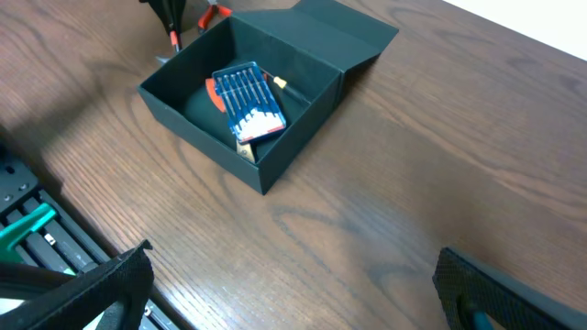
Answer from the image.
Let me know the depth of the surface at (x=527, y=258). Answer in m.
About 0.361 metres
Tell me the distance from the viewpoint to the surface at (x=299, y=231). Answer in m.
About 0.370 metres
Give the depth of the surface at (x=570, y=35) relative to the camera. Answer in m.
About 0.533 metres
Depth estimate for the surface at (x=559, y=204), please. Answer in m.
About 0.396 metres
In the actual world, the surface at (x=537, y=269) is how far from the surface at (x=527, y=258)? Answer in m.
About 0.015 metres
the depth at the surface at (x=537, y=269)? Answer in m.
About 0.354 metres
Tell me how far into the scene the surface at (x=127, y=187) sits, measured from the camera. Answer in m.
About 0.392 metres
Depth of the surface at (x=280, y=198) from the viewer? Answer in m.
About 0.390 metres
